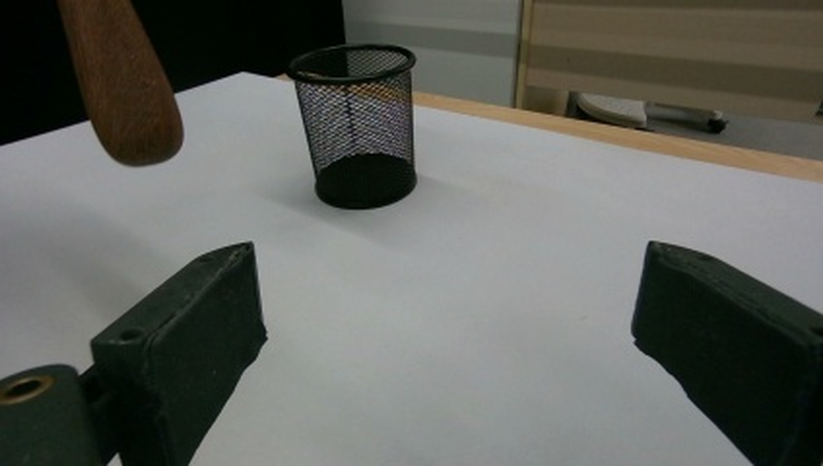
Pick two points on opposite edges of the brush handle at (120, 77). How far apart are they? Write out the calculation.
Real span ~ 2.7 cm
Endpoints: (82, 90), (159, 64)
Span in pixels = sqrt((159 - 82)**2 + (90 - 64)**2) = 81 px
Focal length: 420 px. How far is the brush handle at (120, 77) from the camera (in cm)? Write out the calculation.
Depth = focal length * real span / span in pixels = 420 * 2.7 / 81 = 14.0 cm
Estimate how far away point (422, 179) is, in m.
0.350
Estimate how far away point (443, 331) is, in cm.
21.8
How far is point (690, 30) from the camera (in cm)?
112.9
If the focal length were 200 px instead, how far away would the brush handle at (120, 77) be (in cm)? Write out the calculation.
Depth = focal length * real span / span in pixels = 200 * 2.7 / 81 = 6.7 cm
